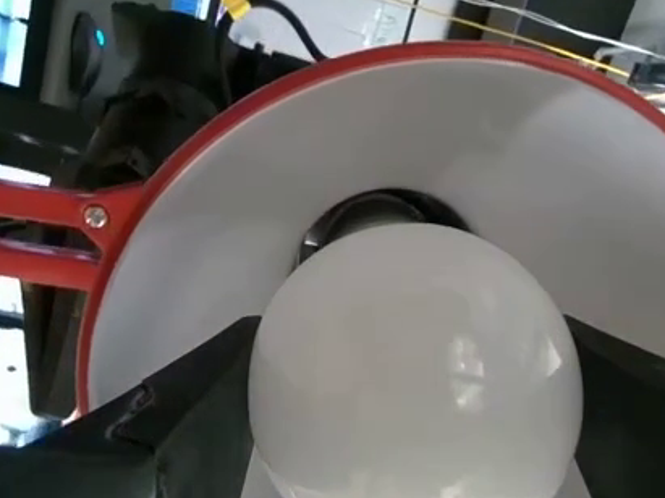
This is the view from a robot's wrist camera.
depth at the small white rounded lightbulb seen at 415,366 - 81 mm
the red metal lamp shade seen at 237,198 behind the point at 382,358 (depth) - 39 mm
the point at 44,126 depth value - 535 mm
sensor-to-point at 220,42 distance - 263 mm
camera-to-point at 385,377 distance - 82 mm
the point at 123,411 depth - 67 mm
the point at 484,31 depth from viewpoint - 2529 mm
